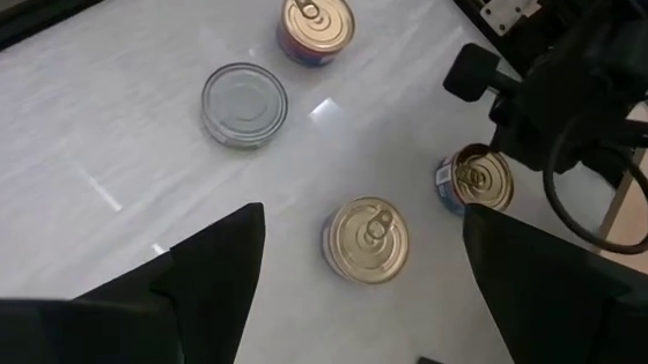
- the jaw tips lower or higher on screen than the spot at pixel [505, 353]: Higher.
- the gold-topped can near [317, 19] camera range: 16.7 inches.
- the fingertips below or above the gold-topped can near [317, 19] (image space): Below.
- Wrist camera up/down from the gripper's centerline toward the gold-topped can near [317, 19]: Up.
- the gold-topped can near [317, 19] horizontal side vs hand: Left.
